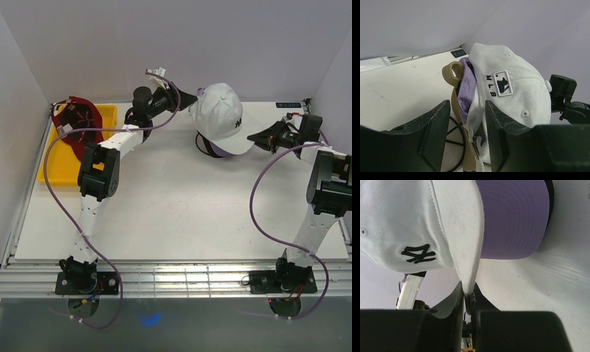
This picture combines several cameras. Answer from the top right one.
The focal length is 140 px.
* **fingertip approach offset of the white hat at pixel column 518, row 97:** 0.7 cm
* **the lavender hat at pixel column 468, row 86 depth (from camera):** 15.9 cm
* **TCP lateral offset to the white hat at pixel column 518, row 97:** 5.5 cm right
